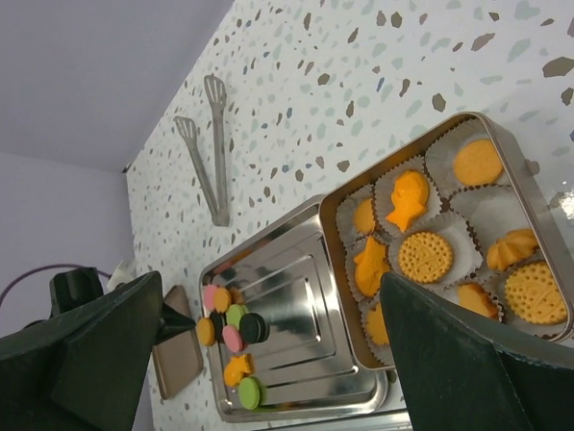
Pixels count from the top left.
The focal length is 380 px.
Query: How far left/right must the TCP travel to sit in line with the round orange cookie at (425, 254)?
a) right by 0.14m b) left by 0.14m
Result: a) right by 0.14m
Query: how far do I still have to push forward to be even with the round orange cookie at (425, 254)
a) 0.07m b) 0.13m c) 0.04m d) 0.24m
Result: b) 0.13m
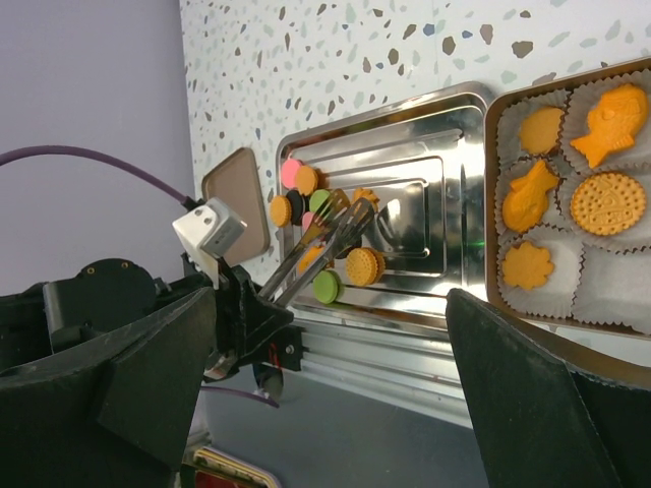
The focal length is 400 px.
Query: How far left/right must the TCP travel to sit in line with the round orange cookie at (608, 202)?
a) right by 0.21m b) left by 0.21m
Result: a) right by 0.21m
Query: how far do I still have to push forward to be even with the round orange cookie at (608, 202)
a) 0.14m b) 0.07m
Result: a) 0.14m
